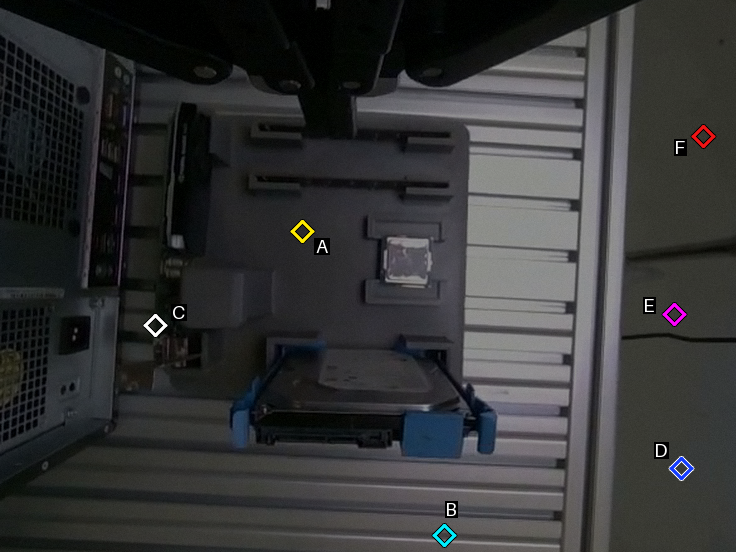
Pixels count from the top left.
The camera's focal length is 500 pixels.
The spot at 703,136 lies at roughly 119.7 centimetres from the camera.
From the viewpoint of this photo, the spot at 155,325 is 28.4 centimetres away.
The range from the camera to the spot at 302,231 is 36.7 centimetres.
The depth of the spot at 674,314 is 122.0 centimetres.
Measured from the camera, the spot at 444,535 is 37.4 centimetres away.
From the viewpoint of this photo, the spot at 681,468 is 121.8 centimetres away.
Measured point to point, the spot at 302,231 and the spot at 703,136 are 123.8 centimetres apart.
